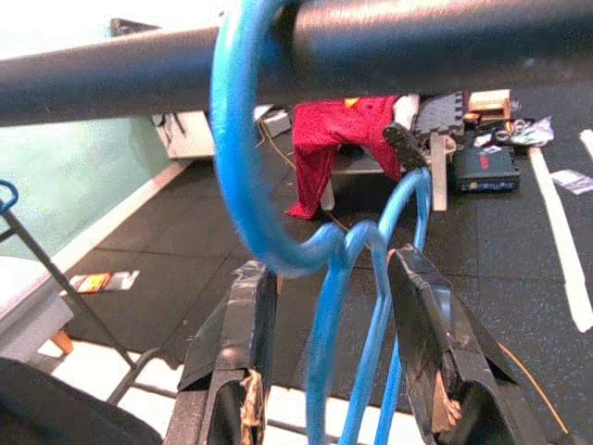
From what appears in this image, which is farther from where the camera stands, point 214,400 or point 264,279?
point 264,279

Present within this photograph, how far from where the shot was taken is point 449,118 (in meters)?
1.106

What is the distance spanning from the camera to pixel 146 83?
106 millimetres

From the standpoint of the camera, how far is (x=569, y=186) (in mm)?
1308

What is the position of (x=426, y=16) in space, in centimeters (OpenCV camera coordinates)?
(2.8, -4.5, 8.2)

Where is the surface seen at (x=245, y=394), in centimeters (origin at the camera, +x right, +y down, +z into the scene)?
(-0.9, 3.0, 6.4)

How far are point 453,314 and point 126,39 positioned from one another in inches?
4.42

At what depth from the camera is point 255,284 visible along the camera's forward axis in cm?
8.0

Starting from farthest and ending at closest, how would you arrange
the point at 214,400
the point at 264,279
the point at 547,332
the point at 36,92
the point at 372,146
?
the point at 372,146 > the point at 547,332 > the point at 36,92 > the point at 264,279 > the point at 214,400

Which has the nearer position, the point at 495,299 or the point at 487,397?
the point at 487,397

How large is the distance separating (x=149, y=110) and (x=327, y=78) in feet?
0.191

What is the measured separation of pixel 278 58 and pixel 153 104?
0.045 m

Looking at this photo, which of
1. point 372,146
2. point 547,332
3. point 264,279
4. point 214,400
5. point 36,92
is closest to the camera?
point 214,400

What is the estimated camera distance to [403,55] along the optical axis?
0.281 feet

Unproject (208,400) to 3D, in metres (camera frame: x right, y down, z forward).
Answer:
(-0.015, 0.031, 0.064)

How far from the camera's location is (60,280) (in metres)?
0.813

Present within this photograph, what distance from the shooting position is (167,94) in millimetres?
106

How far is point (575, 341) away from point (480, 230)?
435 millimetres

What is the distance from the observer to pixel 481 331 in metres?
0.074

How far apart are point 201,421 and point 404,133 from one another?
3.398 ft

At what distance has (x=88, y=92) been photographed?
113 millimetres

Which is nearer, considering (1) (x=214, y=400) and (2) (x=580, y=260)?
(1) (x=214, y=400)

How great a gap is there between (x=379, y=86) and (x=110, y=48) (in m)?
0.078
